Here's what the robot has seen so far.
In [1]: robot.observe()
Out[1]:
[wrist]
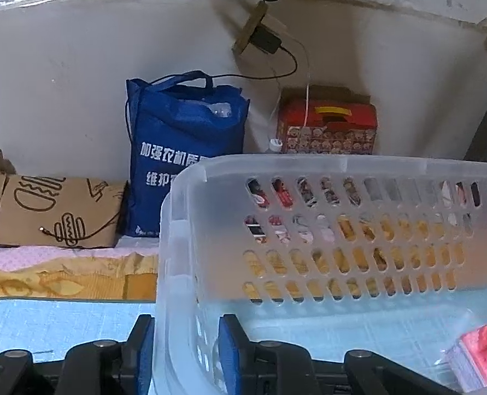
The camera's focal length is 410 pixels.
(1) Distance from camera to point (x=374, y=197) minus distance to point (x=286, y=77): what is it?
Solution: -70.0 cm
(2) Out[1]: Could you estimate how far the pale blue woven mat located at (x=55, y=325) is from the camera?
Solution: 27.9 cm
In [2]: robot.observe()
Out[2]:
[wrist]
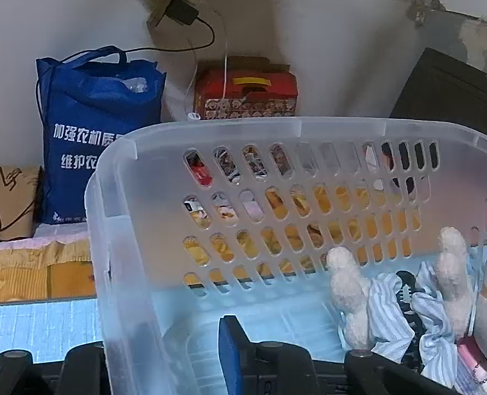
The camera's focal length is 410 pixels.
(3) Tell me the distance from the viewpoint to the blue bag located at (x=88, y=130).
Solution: 74.5 cm
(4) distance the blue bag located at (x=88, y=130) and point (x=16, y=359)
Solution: 73.1 cm
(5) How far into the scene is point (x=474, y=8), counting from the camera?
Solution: 98.4 cm
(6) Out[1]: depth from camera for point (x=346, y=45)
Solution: 96.2 cm
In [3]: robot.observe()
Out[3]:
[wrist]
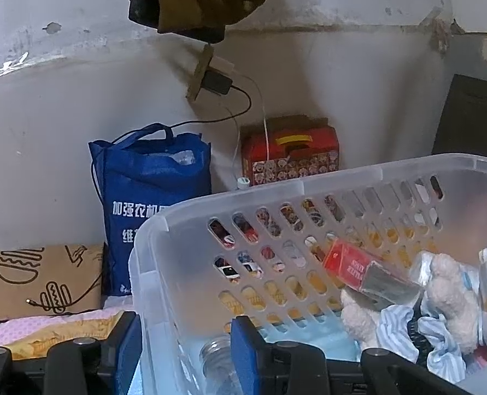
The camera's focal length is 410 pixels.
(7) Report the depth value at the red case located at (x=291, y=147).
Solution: 103.7 cm
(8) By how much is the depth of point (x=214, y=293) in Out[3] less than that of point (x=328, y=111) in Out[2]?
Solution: 92.0 cm
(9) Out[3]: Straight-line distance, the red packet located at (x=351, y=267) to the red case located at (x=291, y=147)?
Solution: 80.0 cm
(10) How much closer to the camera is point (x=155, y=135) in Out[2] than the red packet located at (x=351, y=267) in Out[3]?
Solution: 7.3 cm
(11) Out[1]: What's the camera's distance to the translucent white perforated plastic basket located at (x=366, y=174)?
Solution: 26.0 cm
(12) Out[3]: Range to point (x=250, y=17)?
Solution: 93.4 cm
